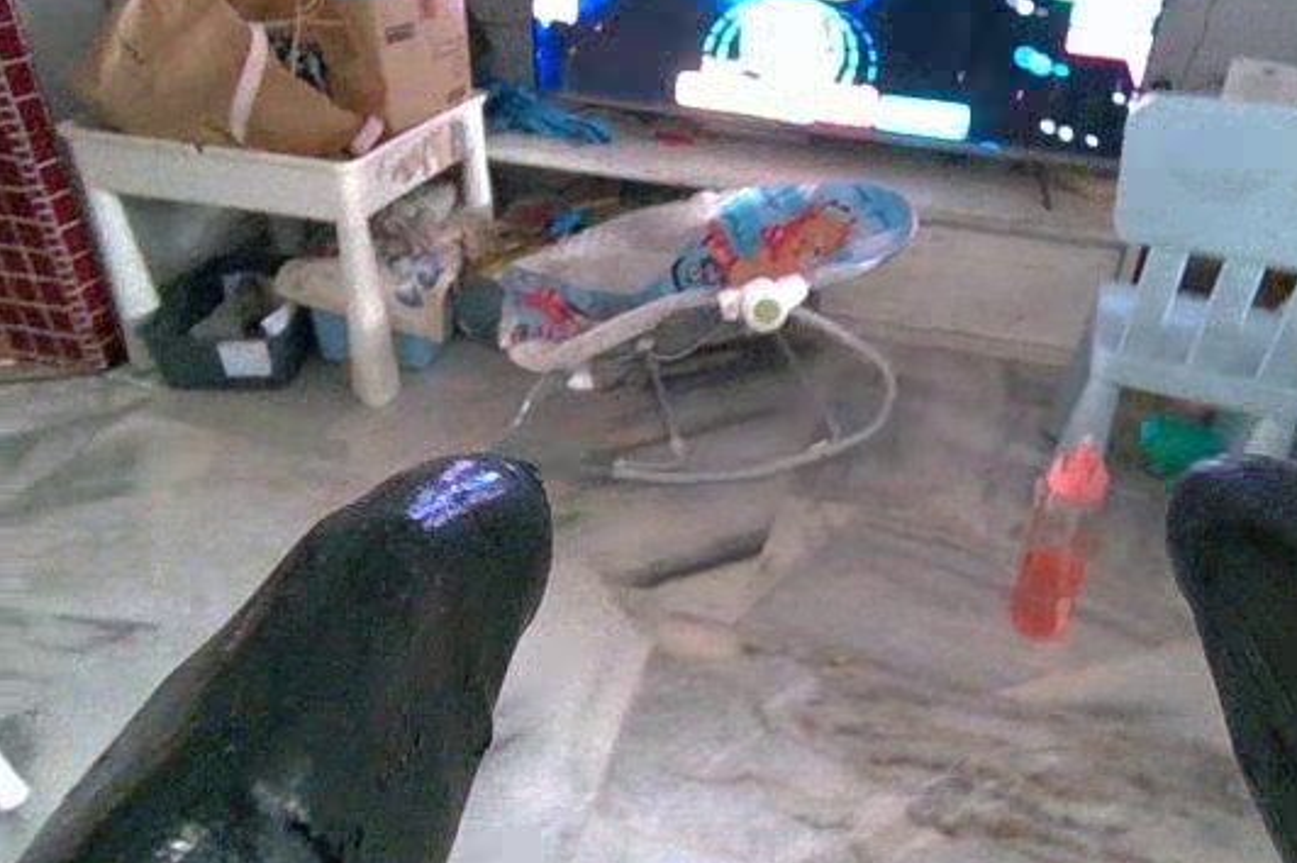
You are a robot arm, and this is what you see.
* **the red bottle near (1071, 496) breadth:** 81 mm
